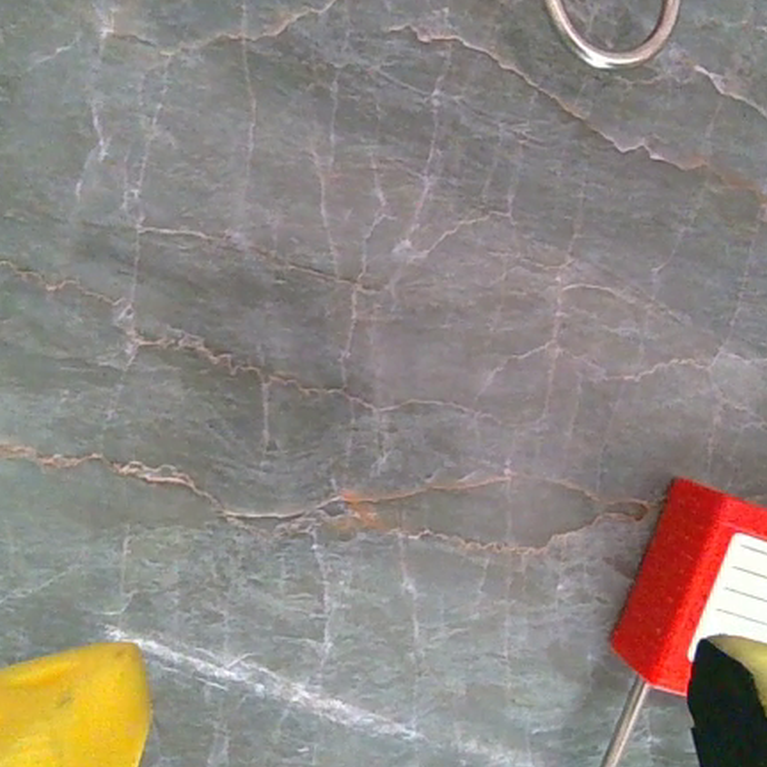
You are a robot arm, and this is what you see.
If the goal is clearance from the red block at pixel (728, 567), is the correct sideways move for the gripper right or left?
left

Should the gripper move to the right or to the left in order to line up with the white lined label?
right

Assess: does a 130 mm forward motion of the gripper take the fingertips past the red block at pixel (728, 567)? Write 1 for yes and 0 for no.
1

